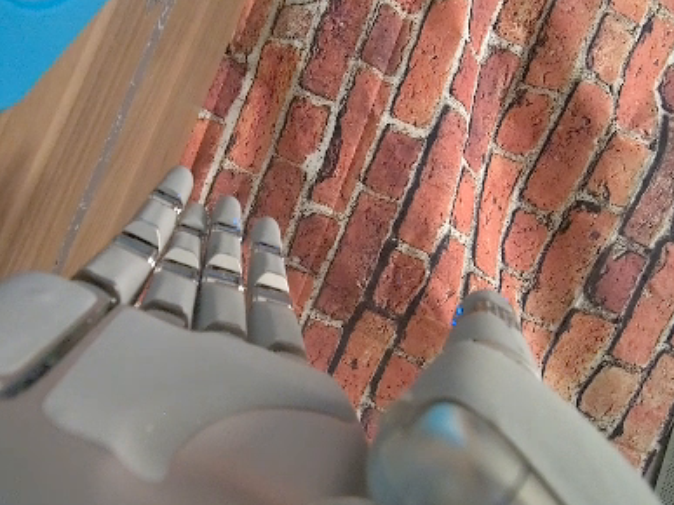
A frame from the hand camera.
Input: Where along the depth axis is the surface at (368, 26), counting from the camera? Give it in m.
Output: 0.57 m.
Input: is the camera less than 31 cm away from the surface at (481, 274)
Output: No.
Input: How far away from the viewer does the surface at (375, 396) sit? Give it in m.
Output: 0.64 m.
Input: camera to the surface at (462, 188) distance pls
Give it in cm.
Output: 62 cm.
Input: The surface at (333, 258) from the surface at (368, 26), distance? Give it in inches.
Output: 12 in.
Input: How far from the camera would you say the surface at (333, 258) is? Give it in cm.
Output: 59 cm.
